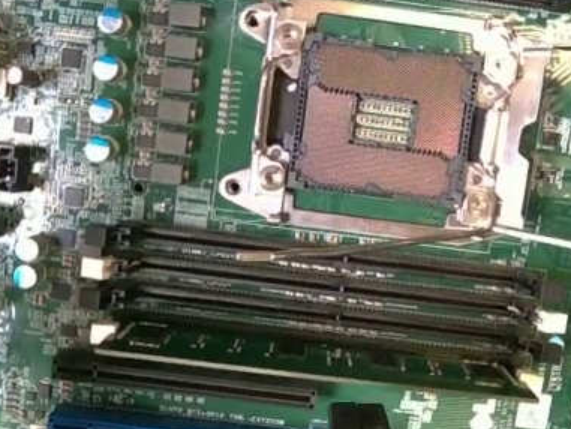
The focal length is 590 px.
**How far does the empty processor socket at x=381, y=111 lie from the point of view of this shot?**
~19.7 cm

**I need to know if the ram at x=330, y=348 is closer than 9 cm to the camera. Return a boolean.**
False

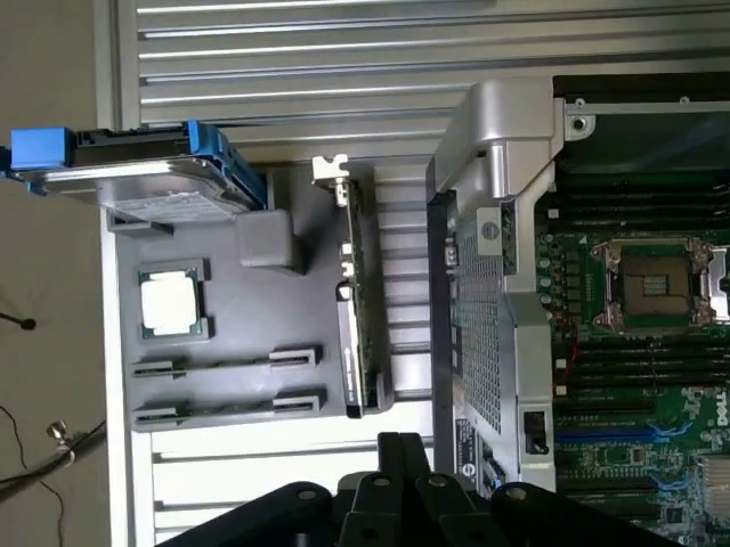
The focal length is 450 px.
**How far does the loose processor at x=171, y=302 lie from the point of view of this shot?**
~35.6 cm

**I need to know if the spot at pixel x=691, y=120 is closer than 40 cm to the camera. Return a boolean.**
True

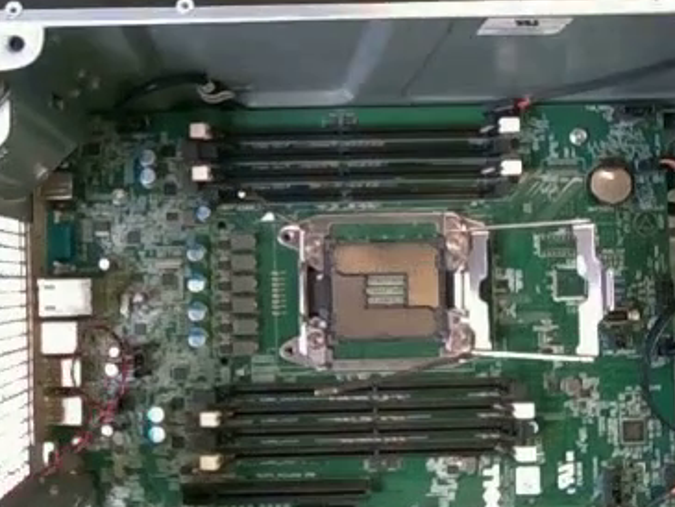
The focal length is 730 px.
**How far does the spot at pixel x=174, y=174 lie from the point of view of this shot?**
~35.4 cm

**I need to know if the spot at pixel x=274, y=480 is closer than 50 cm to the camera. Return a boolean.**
True

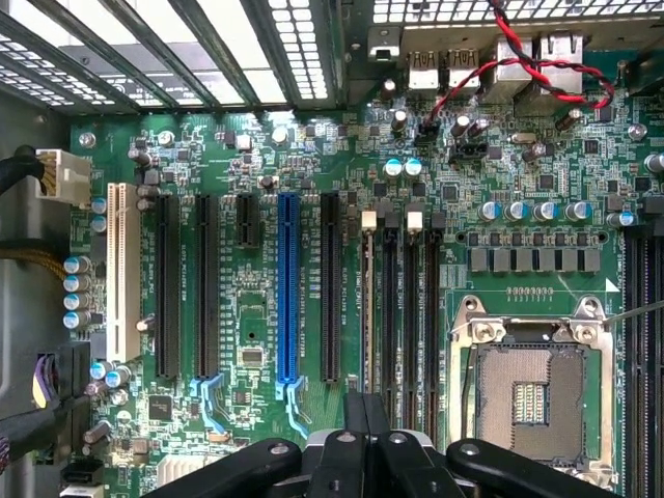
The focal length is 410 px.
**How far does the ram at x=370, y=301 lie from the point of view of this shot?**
~19.6 cm

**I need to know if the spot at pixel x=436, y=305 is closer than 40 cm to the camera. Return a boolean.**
True

